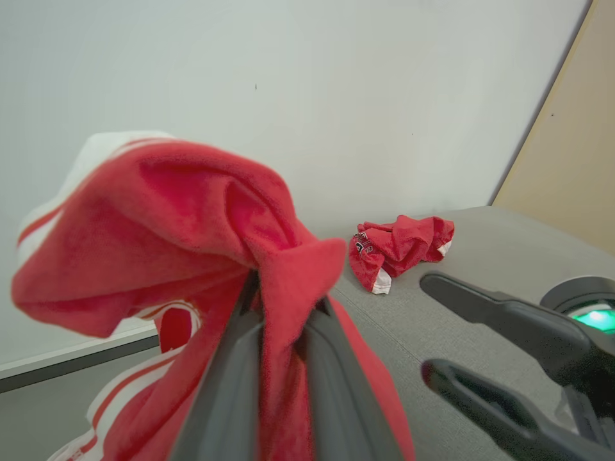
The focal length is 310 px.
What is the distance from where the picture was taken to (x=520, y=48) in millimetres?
1127

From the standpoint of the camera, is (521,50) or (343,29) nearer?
(343,29)

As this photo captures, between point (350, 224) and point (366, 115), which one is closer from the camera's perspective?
point (366, 115)

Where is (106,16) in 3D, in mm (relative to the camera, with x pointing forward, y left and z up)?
(403, 275, 296)

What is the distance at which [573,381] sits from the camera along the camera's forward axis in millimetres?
138

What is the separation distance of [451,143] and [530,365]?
872 millimetres

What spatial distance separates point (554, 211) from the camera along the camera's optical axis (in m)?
1.27

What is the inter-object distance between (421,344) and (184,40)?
0.59 m

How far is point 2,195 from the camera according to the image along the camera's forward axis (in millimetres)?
404

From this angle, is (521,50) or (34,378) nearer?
(34,378)

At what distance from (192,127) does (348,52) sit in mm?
381

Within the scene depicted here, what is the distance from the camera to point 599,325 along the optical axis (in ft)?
0.50

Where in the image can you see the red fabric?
(183, 223)

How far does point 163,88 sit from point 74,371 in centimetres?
60.5

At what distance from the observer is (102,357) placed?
2.065 ft

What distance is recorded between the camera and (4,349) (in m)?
0.49

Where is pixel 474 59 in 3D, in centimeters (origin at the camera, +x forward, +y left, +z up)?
(98.5, -49.4, 50.8)

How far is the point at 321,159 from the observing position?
2.600 feet
